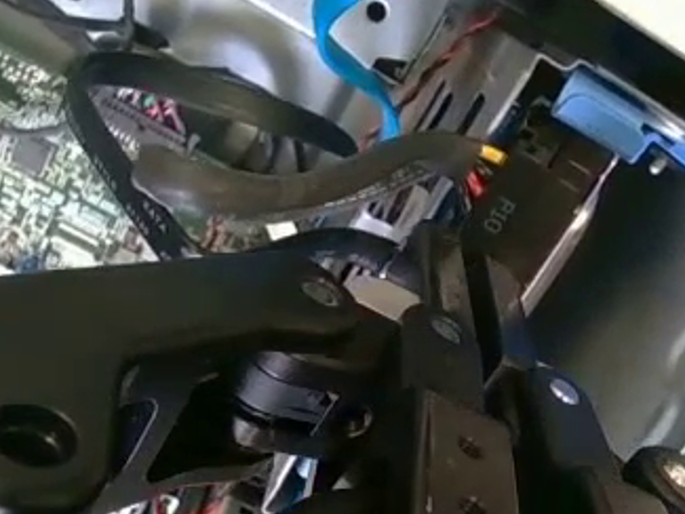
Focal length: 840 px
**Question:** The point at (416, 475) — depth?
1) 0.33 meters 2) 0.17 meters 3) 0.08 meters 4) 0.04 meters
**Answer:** 3)

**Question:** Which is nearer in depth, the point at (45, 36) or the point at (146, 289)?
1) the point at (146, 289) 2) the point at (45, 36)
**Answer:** 1)

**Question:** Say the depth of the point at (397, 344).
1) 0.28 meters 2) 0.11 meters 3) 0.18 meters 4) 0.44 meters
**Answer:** 2)

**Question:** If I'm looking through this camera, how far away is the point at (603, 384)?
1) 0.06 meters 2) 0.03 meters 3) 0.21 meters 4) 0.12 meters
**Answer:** 3)

